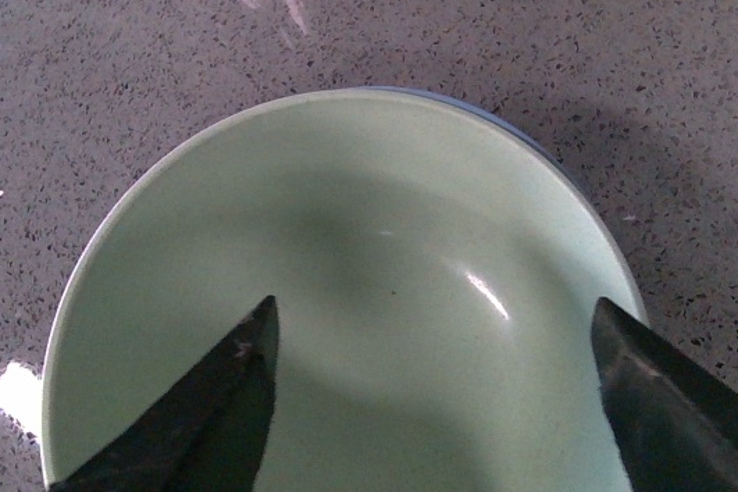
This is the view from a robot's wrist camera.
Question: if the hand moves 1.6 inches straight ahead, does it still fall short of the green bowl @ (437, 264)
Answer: Yes

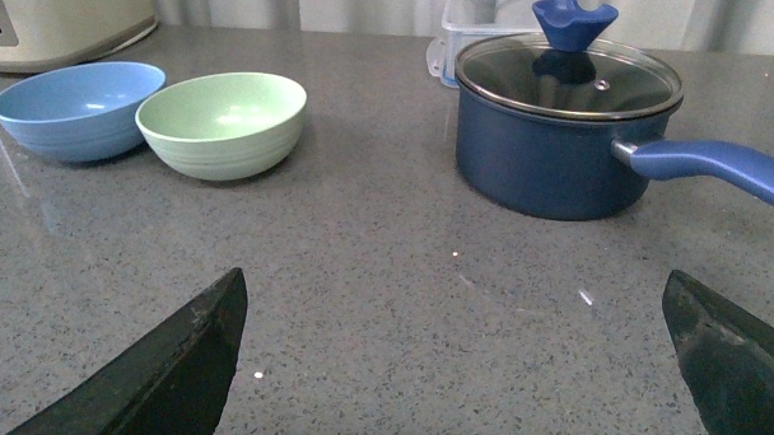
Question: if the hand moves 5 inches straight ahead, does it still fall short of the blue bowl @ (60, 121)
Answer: Yes

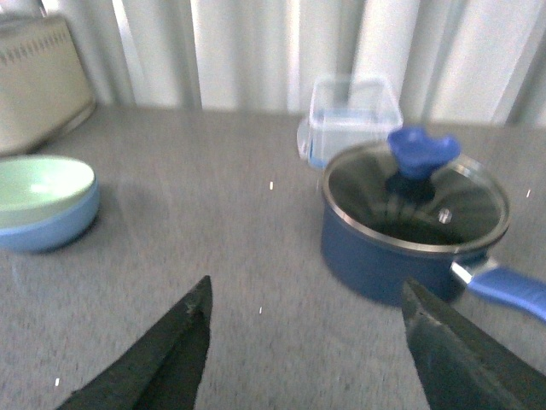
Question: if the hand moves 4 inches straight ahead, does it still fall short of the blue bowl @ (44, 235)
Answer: Yes

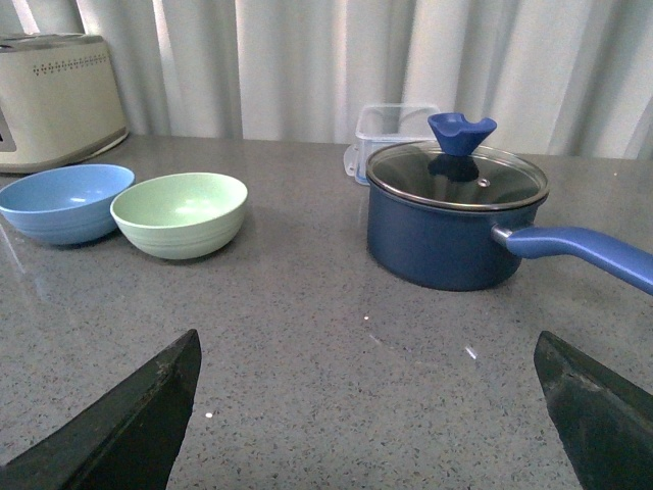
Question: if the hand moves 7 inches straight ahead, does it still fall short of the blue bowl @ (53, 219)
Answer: Yes

